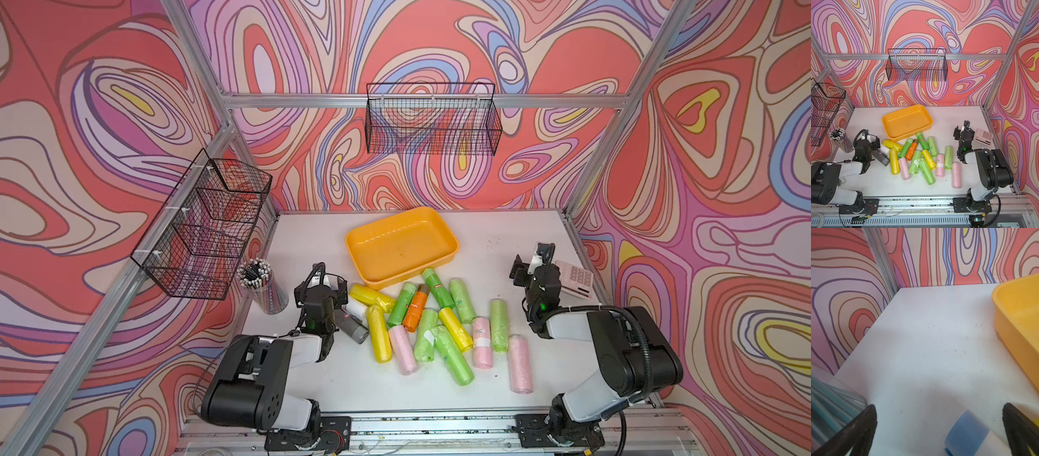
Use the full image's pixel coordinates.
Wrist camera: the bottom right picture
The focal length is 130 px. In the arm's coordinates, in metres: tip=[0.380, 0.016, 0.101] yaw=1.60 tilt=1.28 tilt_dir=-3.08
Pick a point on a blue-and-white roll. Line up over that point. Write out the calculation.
Blue-and-white roll: at (966, 429)
Going straight down, the gripper lands at: (945, 432)
Error right in the picture: about 0.023 m
Error up in the picture: about 0.000 m
Picture right, in the arm's axes = (cos(yaw), sin(yaw)) = (cos(1.60), sin(1.60)) = (-0.029, 1.000)
Picture up, in the arm's axes = (-sin(yaw), cos(yaw)) = (-1.000, -0.029)
Move = error right * picture right + error up * picture up = 0.023 * (-0.029, 1.000) + 0.000 * (-1.000, -0.029) = (-0.001, 0.023) m
New position = tip + move = (0.380, 0.016) + (-0.001, 0.023) = (0.379, 0.039) m
Distance to move = sqrt((-0.001)^2 + 0.023^2) = 0.023 m
Lined up before moving (within 0.02 m)? 0.023 >= 0.02, so no
